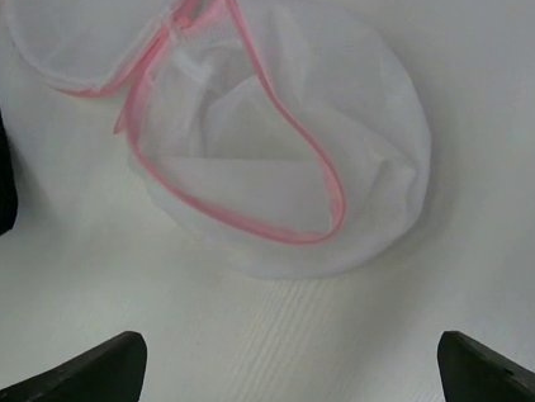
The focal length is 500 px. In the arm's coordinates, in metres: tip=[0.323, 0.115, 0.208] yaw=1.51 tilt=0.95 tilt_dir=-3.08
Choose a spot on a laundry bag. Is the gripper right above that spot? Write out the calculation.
Laundry bag: at (279, 142)
Where the gripper would land: (341, 324)
Gap right in the image ≈ -0.043 m
Gap up in the image ≈ 0.127 m
Image right, in the arm's axes = (cos(yaw), sin(yaw)) = (cos(1.51), sin(1.51)) = (0.061, 0.998)
Image up, in the arm's axes = (-sin(yaw), cos(yaw)) = (-0.998, 0.061)
Move = gap right × image right + gap up × image up = -0.043 × (0.061, 0.998) + 0.127 × (-0.998, 0.061) = (-0.129, -0.035) m
Goal = tip + move = (0.323, 0.115) + (-0.129, -0.035) = (0.194, 0.080) m
Distance to move = √((-0.129)² + (-0.035)²) = 0.134 m
Lined up (within 0.02 m)? 0.134 ≥ 0.02, so no
